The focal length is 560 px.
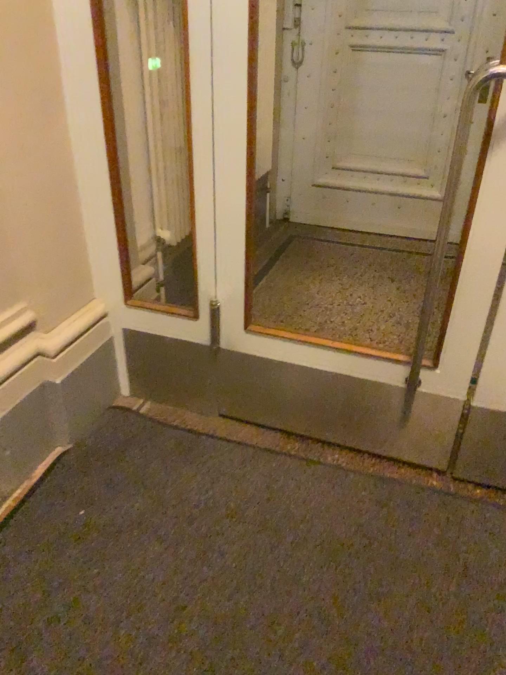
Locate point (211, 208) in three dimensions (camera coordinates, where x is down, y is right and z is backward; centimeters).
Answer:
(-37, -12, -170)

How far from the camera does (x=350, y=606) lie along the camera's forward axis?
4.85 ft

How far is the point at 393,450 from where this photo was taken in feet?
6.24

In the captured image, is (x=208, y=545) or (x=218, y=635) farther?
(x=208, y=545)

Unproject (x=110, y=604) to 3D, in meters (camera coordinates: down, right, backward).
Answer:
(0.71, -0.37, -1.47)

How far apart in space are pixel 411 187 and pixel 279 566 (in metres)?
2.82

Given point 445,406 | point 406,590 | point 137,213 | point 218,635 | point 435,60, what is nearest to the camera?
point 218,635

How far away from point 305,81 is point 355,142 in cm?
50

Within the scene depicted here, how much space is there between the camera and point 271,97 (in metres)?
3.68

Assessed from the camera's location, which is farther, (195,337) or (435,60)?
(435,60)

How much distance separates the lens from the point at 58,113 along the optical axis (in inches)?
65.0

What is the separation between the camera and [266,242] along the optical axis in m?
3.77

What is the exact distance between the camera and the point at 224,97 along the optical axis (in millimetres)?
1537

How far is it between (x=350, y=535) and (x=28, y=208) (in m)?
1.37

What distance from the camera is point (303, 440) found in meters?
2.00

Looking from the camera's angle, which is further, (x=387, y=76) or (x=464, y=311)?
(x=387, y=76)

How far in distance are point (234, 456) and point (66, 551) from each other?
622 mm

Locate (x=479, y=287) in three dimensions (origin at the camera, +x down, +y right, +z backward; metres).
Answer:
(-0.12, 0.62, -1.52)

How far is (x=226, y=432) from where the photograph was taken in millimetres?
2066

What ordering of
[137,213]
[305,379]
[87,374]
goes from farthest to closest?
1. [137,213]
2. [87,374]
3. [305,379]

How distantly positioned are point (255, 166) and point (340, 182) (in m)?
0.60

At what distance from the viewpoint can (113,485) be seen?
1.82 metres

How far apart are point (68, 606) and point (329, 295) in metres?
2.10
